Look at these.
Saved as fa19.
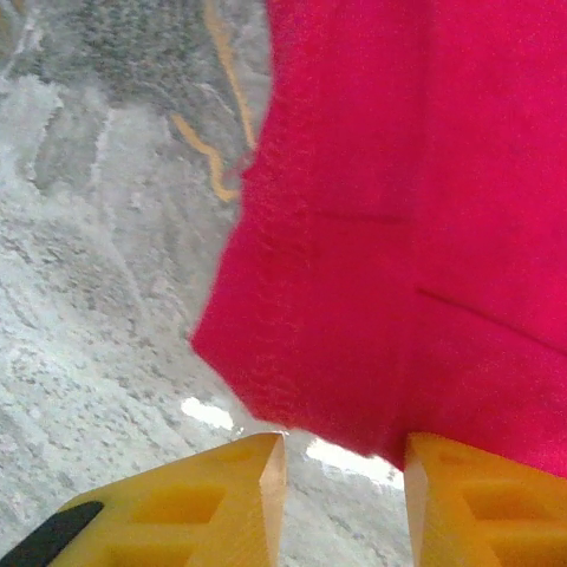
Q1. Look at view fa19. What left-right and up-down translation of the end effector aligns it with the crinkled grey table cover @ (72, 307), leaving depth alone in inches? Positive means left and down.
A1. 2.4, -0.9

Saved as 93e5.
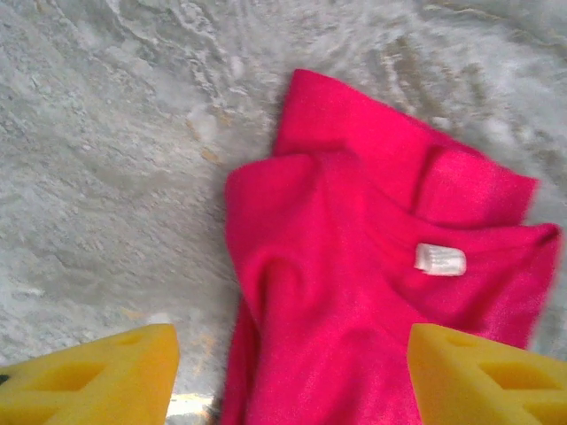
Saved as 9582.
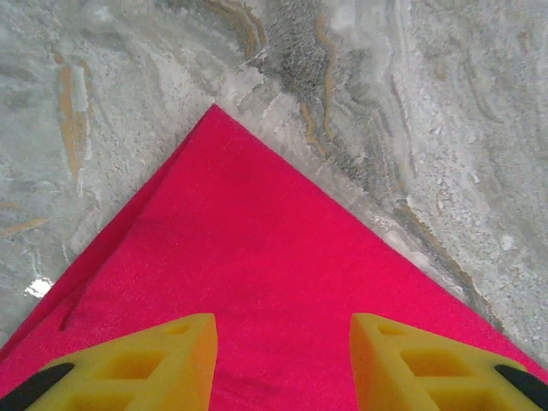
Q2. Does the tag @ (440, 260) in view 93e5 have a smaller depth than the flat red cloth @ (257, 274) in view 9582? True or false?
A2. false

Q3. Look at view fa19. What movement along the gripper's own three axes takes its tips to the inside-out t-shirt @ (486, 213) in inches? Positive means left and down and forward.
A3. -1.1, -1.7, 0.9

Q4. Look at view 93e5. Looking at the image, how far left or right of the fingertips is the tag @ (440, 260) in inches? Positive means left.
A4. -3.5

